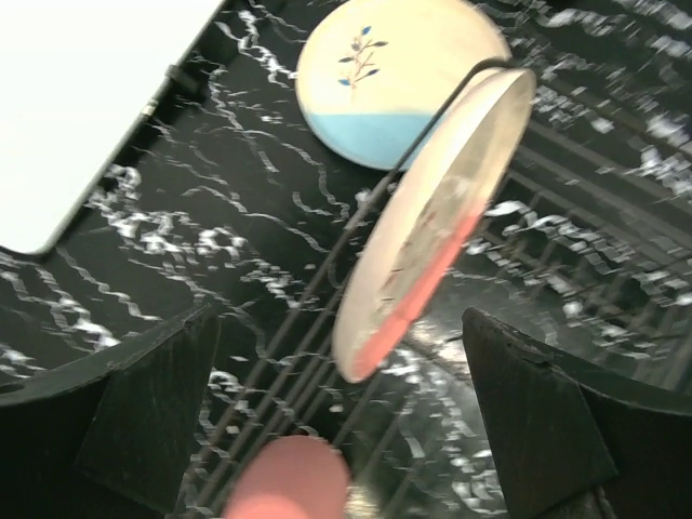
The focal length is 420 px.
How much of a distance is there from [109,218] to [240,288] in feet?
0.504

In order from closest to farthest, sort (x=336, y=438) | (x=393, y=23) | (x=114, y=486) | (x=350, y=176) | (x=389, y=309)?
(x=114, y=486) → (x=389, y=309) → (x=336, y=438) → (x=350, y=176) → (x=393, y=23)

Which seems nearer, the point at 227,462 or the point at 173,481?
the point at 173,481

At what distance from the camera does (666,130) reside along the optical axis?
15.59 inches

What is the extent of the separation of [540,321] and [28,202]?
1.544ft

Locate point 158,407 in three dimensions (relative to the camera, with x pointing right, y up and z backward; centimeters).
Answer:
(-4.6, -3.5, -10.1)

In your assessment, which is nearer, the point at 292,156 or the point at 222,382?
the point at 222,382

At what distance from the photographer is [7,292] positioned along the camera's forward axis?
1.311ft

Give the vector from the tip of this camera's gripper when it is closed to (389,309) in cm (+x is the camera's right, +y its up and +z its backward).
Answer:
(2.8, -1.0, -11.6)

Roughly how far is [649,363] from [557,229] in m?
0.134

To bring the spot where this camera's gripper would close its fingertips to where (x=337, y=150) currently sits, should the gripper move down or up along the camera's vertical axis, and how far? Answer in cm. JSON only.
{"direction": "up", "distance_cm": 12.6}

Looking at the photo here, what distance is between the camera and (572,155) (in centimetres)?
39.6

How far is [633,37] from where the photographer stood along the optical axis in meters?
0.422

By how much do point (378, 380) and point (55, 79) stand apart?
1.262ft

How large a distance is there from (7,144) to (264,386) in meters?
0.305

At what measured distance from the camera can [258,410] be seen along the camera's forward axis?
358 mm

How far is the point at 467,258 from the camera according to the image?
0.378 metres

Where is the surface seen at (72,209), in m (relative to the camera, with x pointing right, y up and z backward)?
(-0.267, 0.053, -0.405)

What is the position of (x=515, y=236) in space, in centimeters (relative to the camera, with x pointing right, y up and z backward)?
(15.2, 2.5, -38.0)

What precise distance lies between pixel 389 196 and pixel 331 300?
4.41 inches

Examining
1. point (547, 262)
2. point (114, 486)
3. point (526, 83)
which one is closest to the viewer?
point (114, 486)

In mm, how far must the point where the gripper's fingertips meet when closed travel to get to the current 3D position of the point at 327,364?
226

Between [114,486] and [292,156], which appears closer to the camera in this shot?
[114,486]

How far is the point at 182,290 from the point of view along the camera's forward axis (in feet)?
1.275

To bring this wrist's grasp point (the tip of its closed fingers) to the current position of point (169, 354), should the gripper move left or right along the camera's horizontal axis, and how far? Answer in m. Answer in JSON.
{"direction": "left", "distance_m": 0.044}

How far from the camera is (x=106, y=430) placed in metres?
0.079

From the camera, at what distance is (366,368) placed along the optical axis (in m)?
0.269
